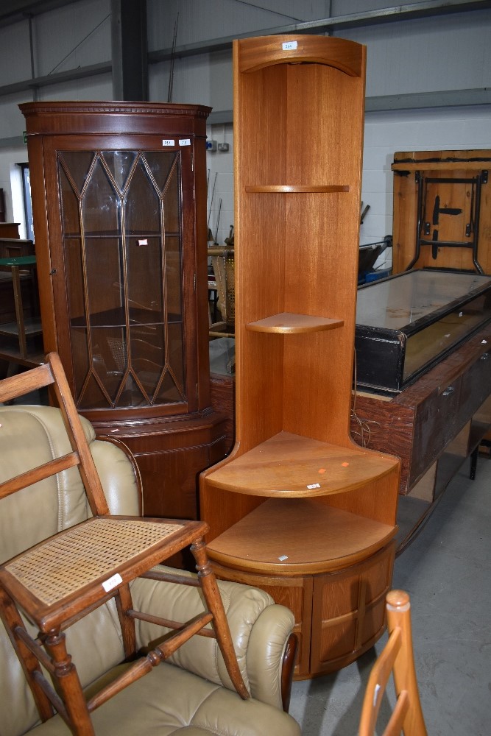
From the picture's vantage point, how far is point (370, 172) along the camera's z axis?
6.02 m

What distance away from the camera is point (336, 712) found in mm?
1963

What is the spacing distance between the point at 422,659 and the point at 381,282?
197 centimetres

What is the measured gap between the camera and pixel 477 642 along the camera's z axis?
2262mm

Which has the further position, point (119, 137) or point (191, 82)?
point (191, 82)

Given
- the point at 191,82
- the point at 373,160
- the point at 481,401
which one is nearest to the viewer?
the point at 481,401

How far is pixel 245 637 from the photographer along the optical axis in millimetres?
1500

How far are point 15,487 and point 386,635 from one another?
1.57 metres

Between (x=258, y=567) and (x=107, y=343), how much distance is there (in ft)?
3.19

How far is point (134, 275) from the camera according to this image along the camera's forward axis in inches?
90.0

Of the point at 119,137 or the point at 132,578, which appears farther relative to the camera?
the point at 119,137

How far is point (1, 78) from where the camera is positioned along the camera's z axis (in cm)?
904

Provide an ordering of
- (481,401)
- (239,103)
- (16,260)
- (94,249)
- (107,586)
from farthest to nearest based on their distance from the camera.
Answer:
(16,260), (481,401), (94,249), (239,103), (107,586)

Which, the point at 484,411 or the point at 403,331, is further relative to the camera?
the point at 484,411

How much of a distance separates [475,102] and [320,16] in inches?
66.2

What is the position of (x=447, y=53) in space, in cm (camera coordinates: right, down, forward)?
(164, -255, 513)

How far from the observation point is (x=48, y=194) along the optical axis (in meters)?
2.14

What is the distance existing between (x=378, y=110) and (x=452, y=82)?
0.67m

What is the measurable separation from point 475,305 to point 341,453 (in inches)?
60.9

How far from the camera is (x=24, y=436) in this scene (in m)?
1.53

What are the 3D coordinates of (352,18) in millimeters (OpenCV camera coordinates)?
(897, -2916, 5281)

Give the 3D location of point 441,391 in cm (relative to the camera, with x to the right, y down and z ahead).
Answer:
(74, 9, 238)

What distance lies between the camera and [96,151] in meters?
2.12
